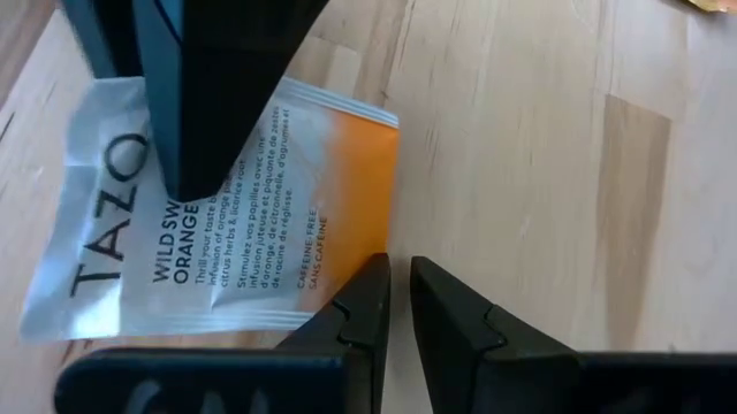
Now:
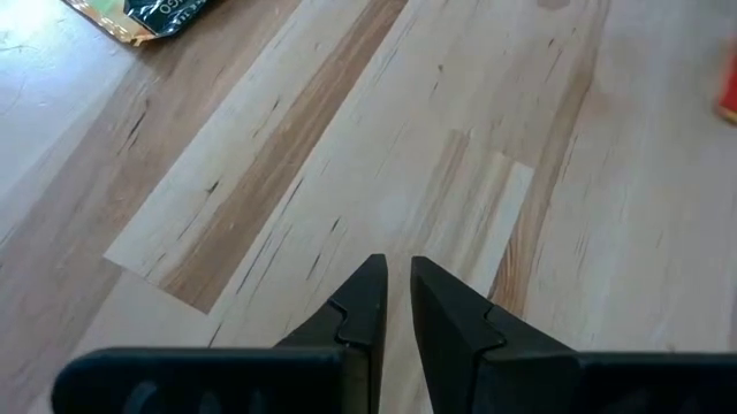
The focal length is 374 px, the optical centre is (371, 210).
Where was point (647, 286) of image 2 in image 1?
[551, 146]
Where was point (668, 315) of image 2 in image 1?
[577, 178]
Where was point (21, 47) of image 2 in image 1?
out of view
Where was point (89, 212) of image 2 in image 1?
out of view
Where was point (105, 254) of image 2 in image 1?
out of view
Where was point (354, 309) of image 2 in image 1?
on the gripper
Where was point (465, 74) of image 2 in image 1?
out of view
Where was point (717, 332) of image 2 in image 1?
[632, 187]
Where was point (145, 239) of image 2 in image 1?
out of view
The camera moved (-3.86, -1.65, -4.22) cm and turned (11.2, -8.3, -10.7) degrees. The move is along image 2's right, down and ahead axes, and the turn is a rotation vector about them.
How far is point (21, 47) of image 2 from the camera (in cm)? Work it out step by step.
Match in image 1: out of view, so can't triangulate
Estimated depth ≈ 15.2 cm
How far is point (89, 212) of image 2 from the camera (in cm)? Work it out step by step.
Match in image 1: out of view, so can't triangulate
Estimated depth ≈ 13.4 cm
